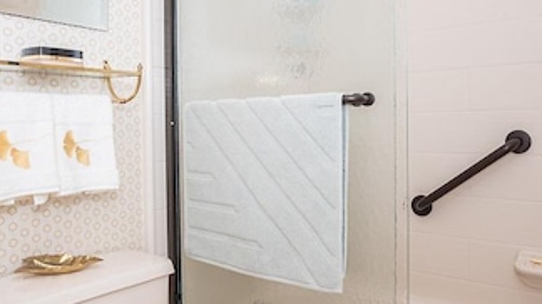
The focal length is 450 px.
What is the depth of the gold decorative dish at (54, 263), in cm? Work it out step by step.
Edges: (19, 266), (99, 262)
Real size ≈ 20.0 cm
Size in pixels = √((99 - 19)² + (266 - 262)²) = 80 px
Distance from the camera = focal length × real size / size in pixels = 450 × 20.0 / 80 = 112.5 cm
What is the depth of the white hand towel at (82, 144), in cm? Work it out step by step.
Edges: (82, 93), (88, 194)
Real size ≈ 26.6 cm
Size in pixels = √((88 - 82)² + (194 - 93)²) = 101 px
Distance from the camera = focal length × real size / size in pixels = 450 × 26.6 / 101 = 118.5 cm
